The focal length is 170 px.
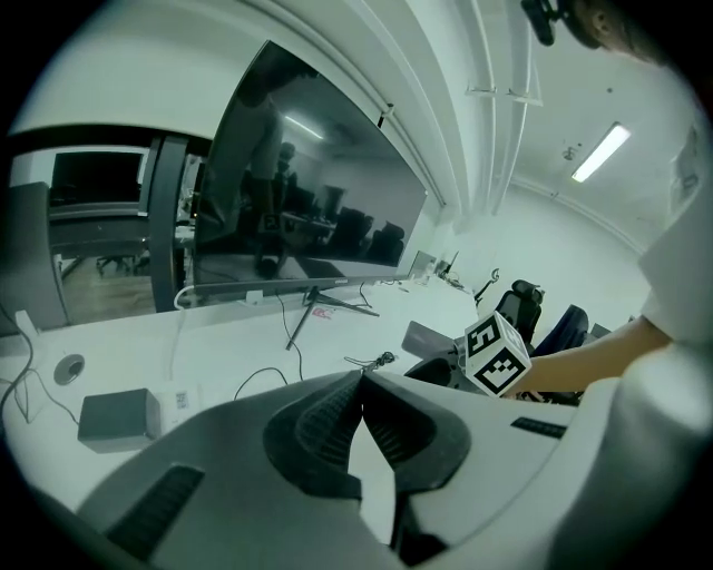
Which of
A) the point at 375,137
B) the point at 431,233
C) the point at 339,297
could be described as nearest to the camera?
the point at 375,137

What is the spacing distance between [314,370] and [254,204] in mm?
282

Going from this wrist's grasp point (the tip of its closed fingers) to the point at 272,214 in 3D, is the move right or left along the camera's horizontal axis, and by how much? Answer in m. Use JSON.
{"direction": "left", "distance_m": 0.139}

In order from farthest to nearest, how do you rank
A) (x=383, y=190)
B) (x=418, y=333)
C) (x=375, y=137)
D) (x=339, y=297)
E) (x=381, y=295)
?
(x=381, y=295)
(x=339, y=297)
(x=418, y=333)
(x=383, y=190)
(x=375, y=137)

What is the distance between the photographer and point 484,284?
2.601 metres

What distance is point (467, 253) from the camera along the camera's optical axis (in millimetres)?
2741

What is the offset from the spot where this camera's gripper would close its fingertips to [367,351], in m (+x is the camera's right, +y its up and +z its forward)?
(0.011, -0.096, 0.264)

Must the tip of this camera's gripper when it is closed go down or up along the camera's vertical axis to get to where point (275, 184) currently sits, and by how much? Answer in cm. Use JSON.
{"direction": "up", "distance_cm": 20.3}

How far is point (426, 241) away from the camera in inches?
84.26

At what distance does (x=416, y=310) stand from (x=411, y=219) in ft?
1.314

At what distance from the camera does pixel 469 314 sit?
1.005 m

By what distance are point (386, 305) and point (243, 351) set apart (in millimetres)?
533

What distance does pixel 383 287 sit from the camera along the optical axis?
90.3cm

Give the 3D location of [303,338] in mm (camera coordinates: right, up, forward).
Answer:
(-117, -111, 340)

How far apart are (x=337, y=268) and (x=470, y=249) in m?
3.168

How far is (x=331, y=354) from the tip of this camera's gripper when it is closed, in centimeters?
24.1

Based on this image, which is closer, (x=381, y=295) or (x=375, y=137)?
(x=375, y=137)

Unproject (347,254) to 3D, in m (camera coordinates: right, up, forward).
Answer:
(-0.029, 0.078, 0.401)

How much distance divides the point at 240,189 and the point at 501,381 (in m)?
0.404

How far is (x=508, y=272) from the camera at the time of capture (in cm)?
235.1

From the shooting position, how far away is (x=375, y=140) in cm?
29.5

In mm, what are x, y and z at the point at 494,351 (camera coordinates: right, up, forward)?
(150, -72, 151)

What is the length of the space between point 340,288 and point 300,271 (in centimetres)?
35.5

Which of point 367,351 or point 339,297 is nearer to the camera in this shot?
point 367,351

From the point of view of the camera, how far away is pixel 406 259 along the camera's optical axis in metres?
1.833

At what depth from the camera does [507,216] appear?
7.448 feet

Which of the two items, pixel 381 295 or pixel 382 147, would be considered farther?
pixel 381 295
